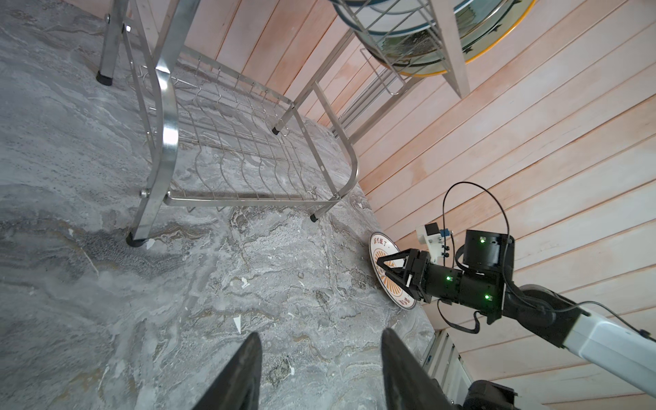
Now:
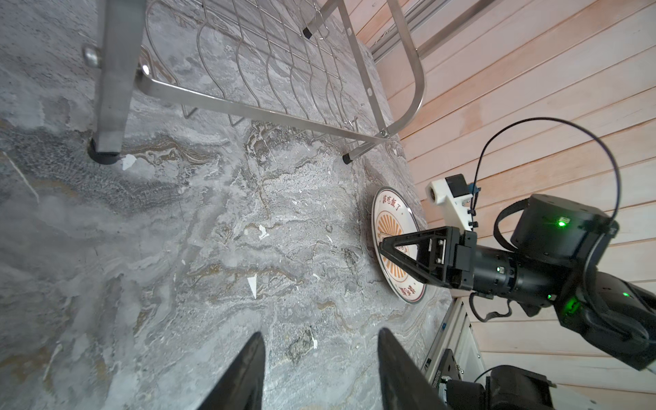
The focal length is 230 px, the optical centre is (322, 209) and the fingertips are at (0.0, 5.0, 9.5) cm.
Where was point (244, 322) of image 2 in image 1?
[231, 352]
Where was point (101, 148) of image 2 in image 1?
[135, 237]
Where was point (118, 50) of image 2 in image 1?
[157, 187]
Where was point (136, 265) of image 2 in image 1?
[154, 312]
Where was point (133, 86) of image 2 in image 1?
[161, 202]
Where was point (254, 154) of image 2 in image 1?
[236, 225]
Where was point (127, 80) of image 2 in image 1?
[159, 200]
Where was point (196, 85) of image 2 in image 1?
[193, 185]
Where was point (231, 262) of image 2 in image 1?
[220, 306]
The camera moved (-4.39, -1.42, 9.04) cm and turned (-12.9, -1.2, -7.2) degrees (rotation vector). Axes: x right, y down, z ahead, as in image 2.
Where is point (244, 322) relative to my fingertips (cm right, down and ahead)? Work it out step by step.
Match in image 1: (231, 352)
Lens distortion: small, but non-square pixels can throw off triangulation
Depth: about 19.3 cm
Right of the camera: about -6.6 cm
Down from the camera: about 8.9 cm
Offset = (right, down, depth) - fingertips = (-6.6, 8.9, 19.3) - (0.0, 5.0, 9.5) = (-6.6, 3.9, 9.8) cm
Would closing now pinch that exact spot? no
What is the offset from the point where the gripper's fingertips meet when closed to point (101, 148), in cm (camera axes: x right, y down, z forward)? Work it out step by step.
Match in image 1: (135, 237)
Lens distortion: small
Corrected for the turn = (135, 237) rotated by (12.9, 1.2, 7.2) degrees = (142, 162)
Shift in x = 142 - 101 = 41 px
Pixels from centre = 142 - 322 = -180 px
Depth = (focal length * move right - pixels from centre * move ahead) / shift = (230 * (-4.39) - (-180) * 9.04) / 41 = (-1009.7 - (-1627.2)) / 41 = 617.5 / 41 = 15.1 cm
Right of the camera: about -14.6 cm
Down from the camera: about -3.8 cm
Offset = (right, down, depth) - fingertips = (-14.6, -3.8, 15.1) - (0.0, 5.0, 9.5) = (-14.6, -8.8, 5.6) cm
Would closing now pinch that exact spot? no
